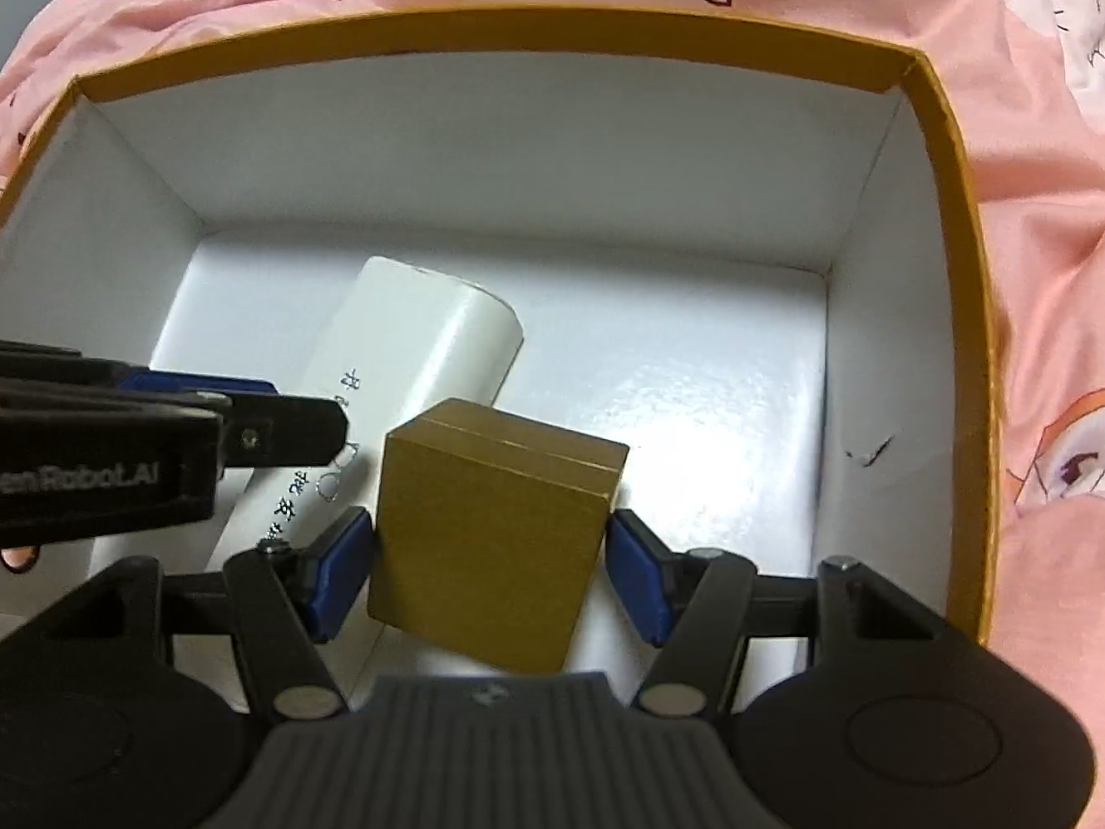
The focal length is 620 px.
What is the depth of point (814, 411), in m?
0.197
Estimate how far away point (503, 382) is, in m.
0.227
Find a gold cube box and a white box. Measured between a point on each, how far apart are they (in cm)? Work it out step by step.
Gold cube box: at (495, 530), depth ≈ 13.4 cm
White box: at (411, 381), depth ≈ 19.9 cm
Gap in the image plane ≈ 4.2 cm
Depth gap = 19.9 − 13.4 = 6.5 cm
Distance = √(gap in the image plane² + depth gap²) = √(4.2² + 6.5²) = 7.7 cm
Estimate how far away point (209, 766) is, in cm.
4.5
